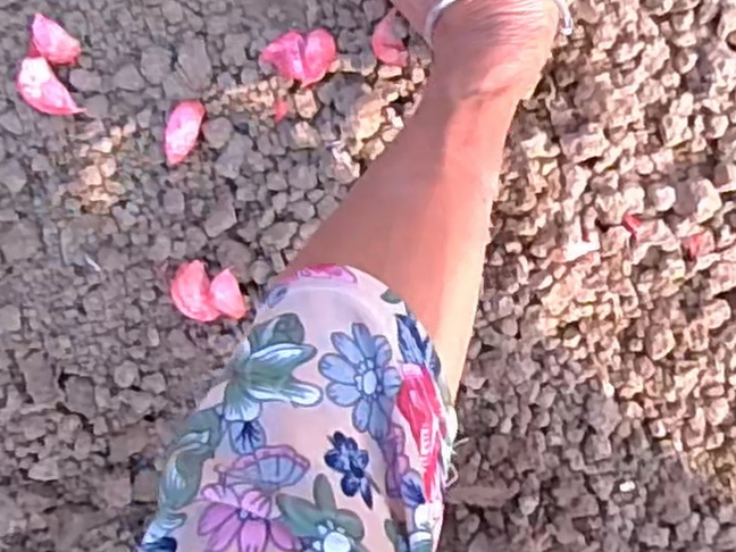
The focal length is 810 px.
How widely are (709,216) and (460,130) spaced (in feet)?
0.603

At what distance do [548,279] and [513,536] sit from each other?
0.142m

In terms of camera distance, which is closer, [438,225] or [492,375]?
[438,225]

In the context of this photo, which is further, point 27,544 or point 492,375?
point 27,544

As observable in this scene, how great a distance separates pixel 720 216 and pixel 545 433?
150 mm

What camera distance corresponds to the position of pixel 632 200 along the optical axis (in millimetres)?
433

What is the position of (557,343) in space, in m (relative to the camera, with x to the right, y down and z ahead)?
(0.104, 0.037, 0.448)

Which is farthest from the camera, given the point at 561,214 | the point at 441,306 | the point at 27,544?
the point at 27,544

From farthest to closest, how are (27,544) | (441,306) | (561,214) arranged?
1. (27,544)
2. (561,214)
3. (441,306)

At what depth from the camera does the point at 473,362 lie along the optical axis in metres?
0.444

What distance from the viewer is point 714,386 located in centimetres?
44.6

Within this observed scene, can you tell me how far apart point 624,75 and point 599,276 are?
0.351 ft

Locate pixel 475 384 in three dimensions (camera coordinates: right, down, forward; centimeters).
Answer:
(5.9, 6.0, 44.9)

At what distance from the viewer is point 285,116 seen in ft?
1.500

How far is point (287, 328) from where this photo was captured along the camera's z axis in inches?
9.33

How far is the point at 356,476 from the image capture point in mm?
213

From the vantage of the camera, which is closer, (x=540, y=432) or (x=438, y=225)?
(x=438, y=225)

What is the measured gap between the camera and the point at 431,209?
28.9 cm

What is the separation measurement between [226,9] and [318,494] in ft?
1.091

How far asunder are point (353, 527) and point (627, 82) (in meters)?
0.314

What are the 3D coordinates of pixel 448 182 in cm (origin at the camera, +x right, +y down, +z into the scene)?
(3.0, -3.5, 30.1)

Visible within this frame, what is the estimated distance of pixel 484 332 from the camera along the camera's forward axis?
44.1 centimetres

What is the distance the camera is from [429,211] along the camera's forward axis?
0.288 metres
